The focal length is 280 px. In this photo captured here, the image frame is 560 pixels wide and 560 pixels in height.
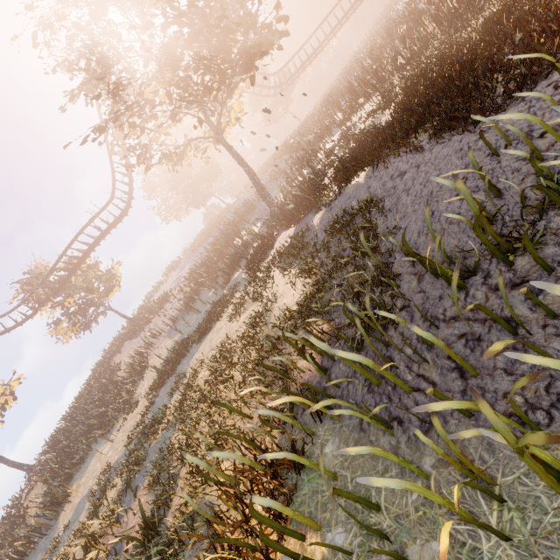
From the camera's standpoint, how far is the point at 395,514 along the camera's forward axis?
247 cm

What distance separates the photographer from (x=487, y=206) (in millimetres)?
3850

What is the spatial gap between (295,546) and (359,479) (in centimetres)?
195

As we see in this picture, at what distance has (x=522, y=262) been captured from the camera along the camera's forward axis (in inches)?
115

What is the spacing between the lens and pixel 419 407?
1839 millimetres

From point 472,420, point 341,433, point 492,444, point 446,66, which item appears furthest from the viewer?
point 446,66

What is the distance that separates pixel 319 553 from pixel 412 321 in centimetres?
273

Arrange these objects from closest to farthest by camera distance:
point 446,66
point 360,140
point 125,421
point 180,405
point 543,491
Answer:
point 543,491, point 446,66, point 180,405, point 360,140, point 125,421

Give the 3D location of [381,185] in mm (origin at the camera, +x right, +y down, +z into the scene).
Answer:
(2755, -2542, 7566)

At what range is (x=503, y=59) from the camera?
5449mm

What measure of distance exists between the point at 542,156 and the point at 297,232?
8081 mm

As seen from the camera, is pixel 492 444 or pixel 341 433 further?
pixel 341 433

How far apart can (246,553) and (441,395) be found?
301cm

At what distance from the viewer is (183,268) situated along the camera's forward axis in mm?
41219

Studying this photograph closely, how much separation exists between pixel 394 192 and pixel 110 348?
3775 cm

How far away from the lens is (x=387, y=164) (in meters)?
7.95

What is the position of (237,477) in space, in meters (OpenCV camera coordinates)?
(-0.73, 3.41, 4.84)

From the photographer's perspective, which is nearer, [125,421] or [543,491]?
[543,491]

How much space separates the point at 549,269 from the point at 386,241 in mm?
3089

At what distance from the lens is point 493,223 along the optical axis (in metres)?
3.58

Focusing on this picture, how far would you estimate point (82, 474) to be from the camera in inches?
627

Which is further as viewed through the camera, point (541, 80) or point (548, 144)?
point (541, 80)

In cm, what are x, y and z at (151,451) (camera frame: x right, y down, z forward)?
(-451, 601, 984)
